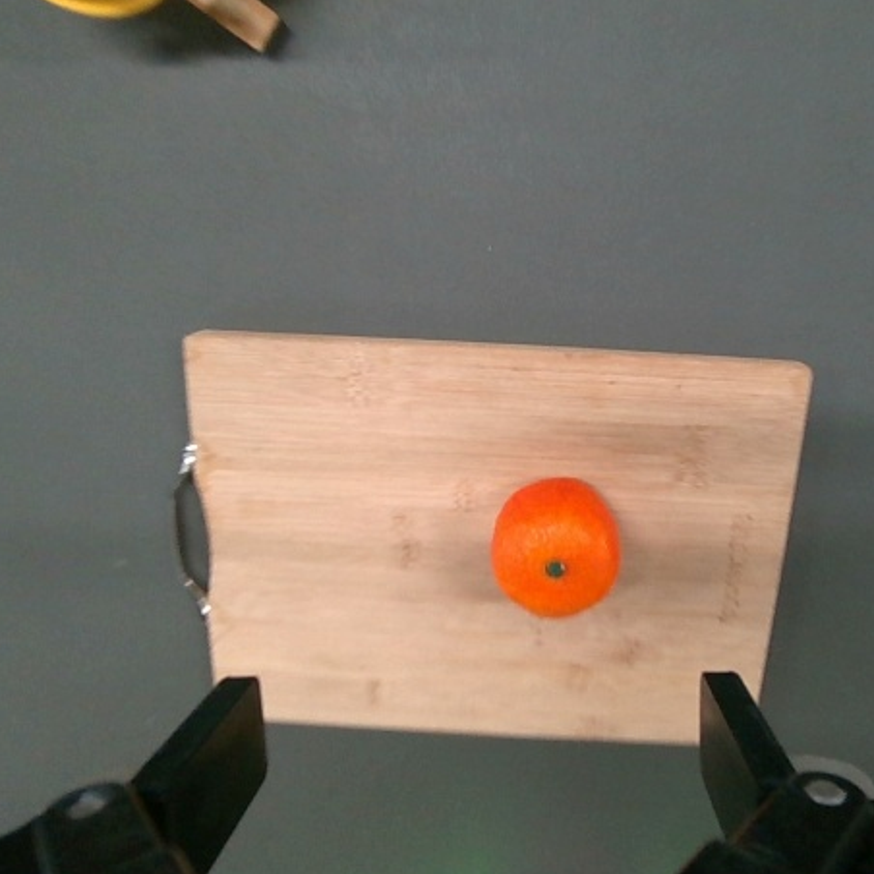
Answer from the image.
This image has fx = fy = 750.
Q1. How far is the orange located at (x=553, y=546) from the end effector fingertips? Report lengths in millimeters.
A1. 204 mm

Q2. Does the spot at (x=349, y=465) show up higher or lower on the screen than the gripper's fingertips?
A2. higher

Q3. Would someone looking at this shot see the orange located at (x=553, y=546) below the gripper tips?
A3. no

